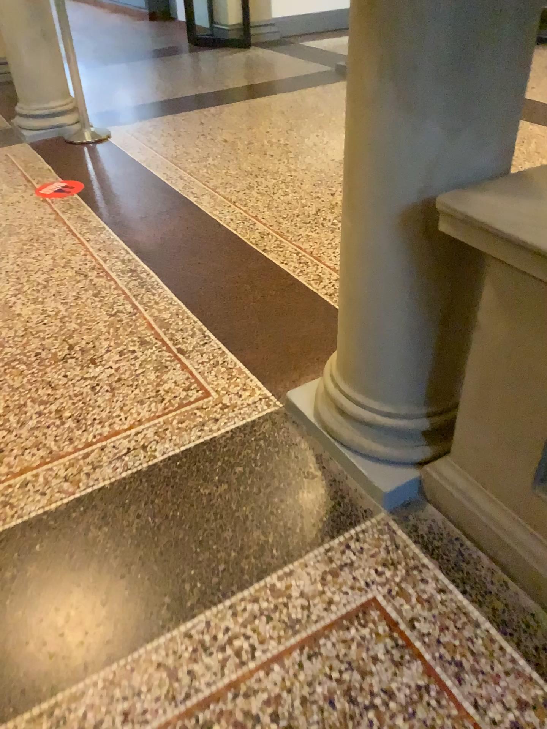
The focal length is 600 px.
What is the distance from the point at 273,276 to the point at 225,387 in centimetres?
84

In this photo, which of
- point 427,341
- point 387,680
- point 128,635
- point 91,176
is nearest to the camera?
point 387,680

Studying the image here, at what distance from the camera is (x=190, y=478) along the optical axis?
1832 millimetres

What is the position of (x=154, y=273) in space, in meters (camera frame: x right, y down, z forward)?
(-0.57, -0.40, 2.89)

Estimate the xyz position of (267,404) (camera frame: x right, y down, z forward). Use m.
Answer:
(-0.02, 0.16, 2.08)

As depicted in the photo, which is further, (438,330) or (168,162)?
(168,162)

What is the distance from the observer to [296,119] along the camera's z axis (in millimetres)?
4816

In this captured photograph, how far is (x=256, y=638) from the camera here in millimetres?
1421

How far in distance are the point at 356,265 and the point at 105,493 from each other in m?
0.99

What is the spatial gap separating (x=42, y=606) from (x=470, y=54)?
1.58m

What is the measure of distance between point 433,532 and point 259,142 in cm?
352

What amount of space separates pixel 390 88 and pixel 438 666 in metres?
1.26

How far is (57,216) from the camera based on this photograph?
3.51 meters

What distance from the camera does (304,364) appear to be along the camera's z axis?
2254mm

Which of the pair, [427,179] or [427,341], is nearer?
[427,179]

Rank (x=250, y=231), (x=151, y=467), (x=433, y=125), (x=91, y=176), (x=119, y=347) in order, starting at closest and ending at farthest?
1. (x=433, y=125)
2. (x=151, y=467)
3. (x=119, y=347)
4. (x=250, y=231)
5. (x=91, y=176)

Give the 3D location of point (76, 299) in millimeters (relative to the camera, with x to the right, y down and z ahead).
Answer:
(-883, -261, 2730)

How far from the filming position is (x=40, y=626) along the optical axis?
1.47m

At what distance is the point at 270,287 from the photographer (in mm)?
2744

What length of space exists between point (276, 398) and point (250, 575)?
27.0 inches

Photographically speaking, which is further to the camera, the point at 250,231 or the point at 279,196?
the point at 279,196

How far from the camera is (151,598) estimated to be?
59.8 inches

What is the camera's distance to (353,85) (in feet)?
4.29
